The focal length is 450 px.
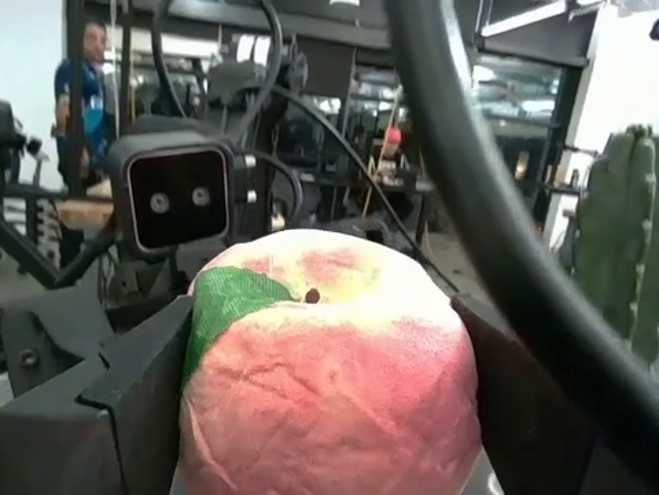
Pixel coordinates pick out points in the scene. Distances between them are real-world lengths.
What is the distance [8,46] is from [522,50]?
494.5 cm

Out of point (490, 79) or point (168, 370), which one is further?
point (490, 79)

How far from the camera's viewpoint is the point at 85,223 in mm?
1484

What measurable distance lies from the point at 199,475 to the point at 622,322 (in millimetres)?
370

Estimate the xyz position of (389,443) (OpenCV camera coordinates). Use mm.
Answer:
(10, 33, 77)

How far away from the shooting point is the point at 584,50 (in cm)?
506.3

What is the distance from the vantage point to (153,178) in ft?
0.566

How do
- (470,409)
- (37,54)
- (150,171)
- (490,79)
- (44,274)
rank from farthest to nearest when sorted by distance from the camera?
(490,79) → (37,54) → (44,274) → (150,171) → (470,409)

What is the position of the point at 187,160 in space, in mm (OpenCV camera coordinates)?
(-59, -36, 180)

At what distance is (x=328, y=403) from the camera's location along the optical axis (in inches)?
2.97

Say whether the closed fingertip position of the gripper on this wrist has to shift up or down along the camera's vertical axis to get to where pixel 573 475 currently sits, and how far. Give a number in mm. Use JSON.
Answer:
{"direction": "down", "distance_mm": 17}

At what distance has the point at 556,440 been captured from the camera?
0.247 feet

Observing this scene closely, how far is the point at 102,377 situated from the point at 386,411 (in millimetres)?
46

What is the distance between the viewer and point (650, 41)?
4.773 meters

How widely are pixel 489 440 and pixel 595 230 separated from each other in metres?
0.320

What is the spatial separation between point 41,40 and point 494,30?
428.4 cm

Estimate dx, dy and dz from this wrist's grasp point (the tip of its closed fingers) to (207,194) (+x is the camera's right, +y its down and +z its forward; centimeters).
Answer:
(-5.4, -4.1, 8.0)

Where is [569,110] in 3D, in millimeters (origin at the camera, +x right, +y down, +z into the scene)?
(2662, -1528, 5188)

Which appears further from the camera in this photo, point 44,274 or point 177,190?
point 44,274

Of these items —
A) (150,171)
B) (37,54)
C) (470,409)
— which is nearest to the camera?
(470,409)

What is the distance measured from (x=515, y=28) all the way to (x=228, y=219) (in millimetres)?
5695

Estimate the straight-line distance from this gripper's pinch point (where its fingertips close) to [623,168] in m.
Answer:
0.326

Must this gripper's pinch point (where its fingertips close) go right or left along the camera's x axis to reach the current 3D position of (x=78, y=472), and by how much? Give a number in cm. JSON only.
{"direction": "left", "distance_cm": 3.4}

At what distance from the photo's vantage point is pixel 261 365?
0.254ft

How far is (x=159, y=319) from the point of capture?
8.9 centimetres

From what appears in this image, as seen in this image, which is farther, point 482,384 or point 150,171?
point 150,171

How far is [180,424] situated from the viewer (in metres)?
0.082
